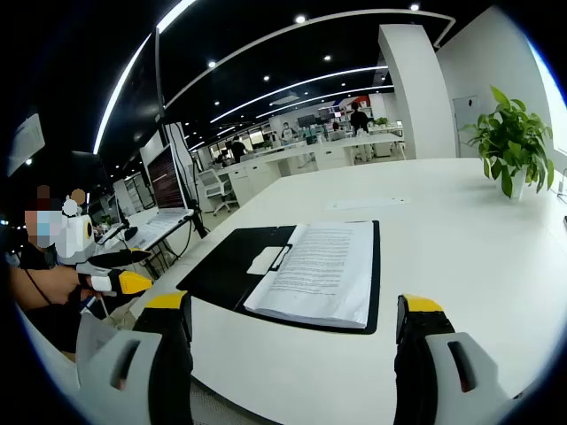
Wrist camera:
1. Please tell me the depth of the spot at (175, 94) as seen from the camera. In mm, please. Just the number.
2566
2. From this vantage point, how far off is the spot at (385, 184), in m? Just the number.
0.673
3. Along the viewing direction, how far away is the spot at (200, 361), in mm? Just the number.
212
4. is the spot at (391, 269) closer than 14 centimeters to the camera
No
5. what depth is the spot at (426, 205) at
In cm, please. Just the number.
44.4
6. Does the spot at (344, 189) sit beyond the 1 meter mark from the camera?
No
